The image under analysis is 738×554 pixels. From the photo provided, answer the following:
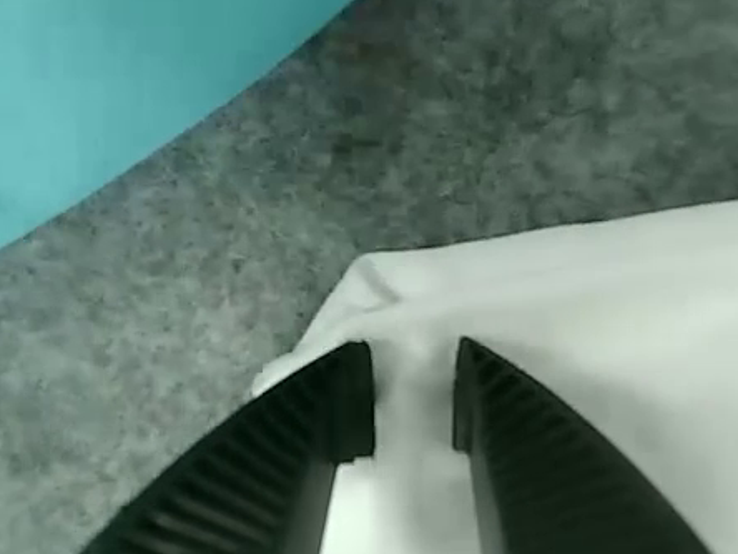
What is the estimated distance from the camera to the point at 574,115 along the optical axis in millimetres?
127

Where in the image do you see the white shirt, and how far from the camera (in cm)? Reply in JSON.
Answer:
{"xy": [688, 341], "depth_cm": 12.2}

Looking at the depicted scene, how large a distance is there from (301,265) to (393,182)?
23 mm

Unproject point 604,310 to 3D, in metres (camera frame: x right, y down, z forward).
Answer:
(0.038, 0.005, 0.121)

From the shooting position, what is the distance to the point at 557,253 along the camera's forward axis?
0.415ft

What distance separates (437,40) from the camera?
0.124 meters

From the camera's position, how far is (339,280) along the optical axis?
138 millimetres

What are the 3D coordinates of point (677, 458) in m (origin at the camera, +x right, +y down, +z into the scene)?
(0.053, 0.031, 0.128)

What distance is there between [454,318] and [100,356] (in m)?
0.067

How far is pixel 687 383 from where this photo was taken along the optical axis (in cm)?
12.5

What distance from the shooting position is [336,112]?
0.129m

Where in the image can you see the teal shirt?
(108, 7)

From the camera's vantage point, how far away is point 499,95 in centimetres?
12.6

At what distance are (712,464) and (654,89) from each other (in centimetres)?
6.6

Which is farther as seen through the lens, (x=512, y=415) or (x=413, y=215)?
(x=413, y=215)

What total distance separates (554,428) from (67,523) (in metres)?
0.103

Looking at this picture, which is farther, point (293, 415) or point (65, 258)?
point (65, 258)

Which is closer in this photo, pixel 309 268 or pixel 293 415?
pixel 293 415

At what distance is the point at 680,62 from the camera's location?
0.123 metres
